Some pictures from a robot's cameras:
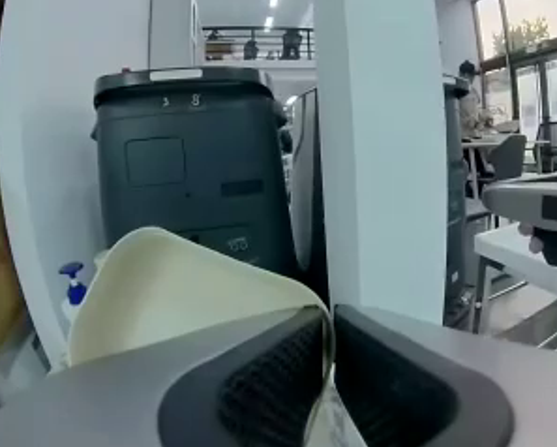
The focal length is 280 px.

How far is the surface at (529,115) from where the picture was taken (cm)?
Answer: Around 389.8 cm.
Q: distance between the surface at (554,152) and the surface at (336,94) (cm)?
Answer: Estimated: 349.3 cm.
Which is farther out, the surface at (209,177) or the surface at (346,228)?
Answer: The surface at (209,177) is deeper.
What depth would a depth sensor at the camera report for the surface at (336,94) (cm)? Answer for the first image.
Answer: Roughly 50.8 cm.
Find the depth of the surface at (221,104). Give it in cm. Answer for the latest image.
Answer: It's roughly 73.0 cm from the lens.
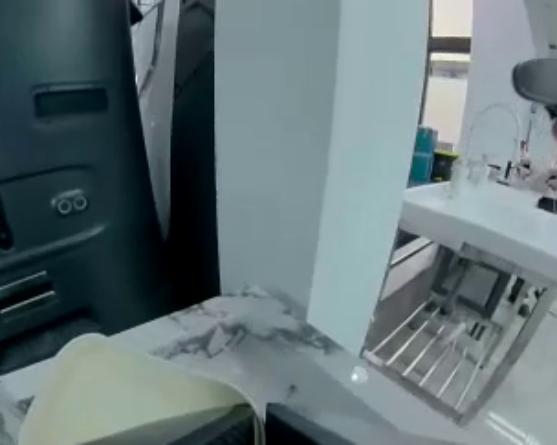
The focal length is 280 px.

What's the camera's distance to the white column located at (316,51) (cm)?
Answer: Looks like 26.8 cm.
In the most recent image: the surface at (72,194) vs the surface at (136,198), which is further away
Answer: The farther one is the surface at (136,198).
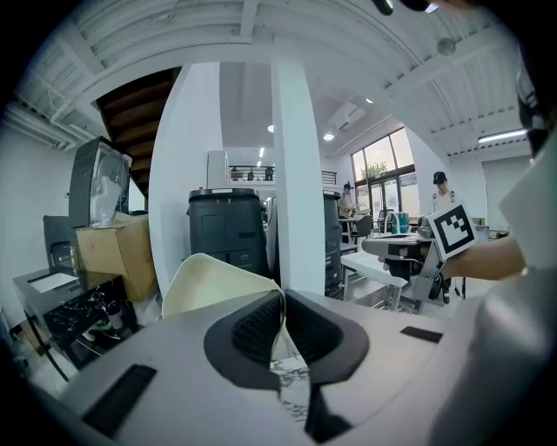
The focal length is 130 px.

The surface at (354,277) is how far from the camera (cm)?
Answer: 93.1 cm, roughly.
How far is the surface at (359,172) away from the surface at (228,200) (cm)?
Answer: ~674.1 cm
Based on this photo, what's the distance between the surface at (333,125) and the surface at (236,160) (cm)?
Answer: The distance is about 435.7 cm.
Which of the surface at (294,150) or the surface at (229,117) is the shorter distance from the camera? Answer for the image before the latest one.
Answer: The surface at (294,150) is in front.
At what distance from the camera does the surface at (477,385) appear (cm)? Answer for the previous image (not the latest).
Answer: It's roughly 85.0 cm from the lens.
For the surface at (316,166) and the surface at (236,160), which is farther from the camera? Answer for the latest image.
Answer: I'd go with the surface at (236,160).
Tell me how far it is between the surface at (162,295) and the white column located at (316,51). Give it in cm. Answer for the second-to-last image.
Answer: I'd say 53.0 cm.
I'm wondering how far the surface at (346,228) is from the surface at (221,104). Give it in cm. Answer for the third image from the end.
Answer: Roughly 47.2 cm.
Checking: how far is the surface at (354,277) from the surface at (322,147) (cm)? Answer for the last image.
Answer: Best guess: 601.3 cm.
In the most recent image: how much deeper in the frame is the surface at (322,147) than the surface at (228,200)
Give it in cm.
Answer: That's about 440.6 cm.
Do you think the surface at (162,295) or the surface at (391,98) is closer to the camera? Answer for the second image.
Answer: The surface at (391,98) sits closer.
